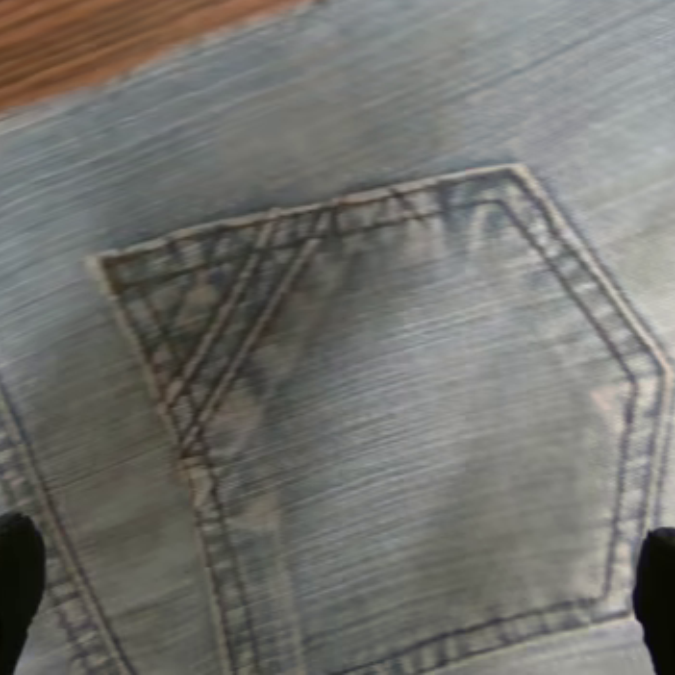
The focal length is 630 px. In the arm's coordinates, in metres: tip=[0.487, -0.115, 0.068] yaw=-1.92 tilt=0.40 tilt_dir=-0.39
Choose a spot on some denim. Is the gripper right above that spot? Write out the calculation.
Denim: at (422, 297)
Going straight down, the gripper lands at: (336, 441)
Gap right in the image ≈ 0.022 m
Gap up in the image ≈ 0.039 m
Image right, in the arm's axes = (cos(yaw), sin(yaw)) = (cos(-1.92), sin(-1.92)) = (-0.342, -0.940)
Image up, in the arm's axes = (-sin(yaw), cos(yaw)) = (0.940, -0.342)
Move = gap right × image right + gap up × image up = 0.022 × (-0.342, -0.940) + 0.039 × (0.940, -0.342) = (0.029, -0.034) m
New position = tip + move = (0.487, -0.115) + (0.029, -0.034) = (0.516, -0.149) m
Length of the move = √(0.029² + (-0.034)²) = 0.045 m
Lined up (within 0.02 m)? 0.045 ≥ 0.02, so no
